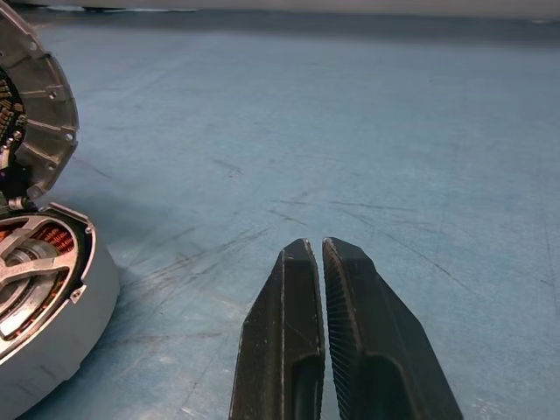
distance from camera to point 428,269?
0.161 meters
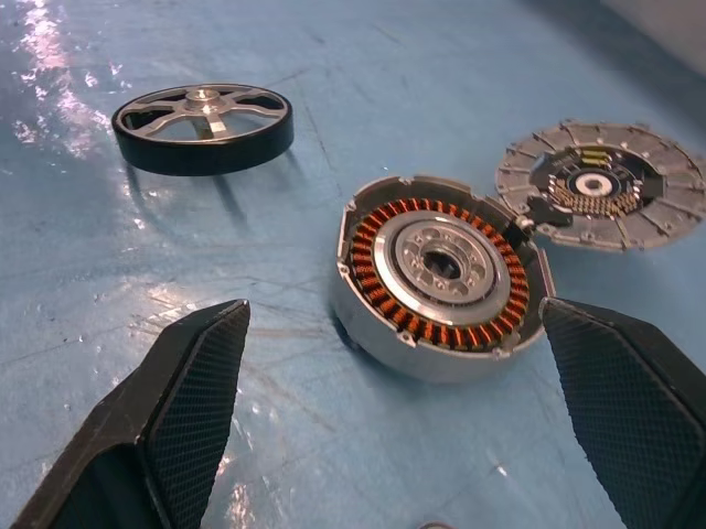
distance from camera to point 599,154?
0.219 meters
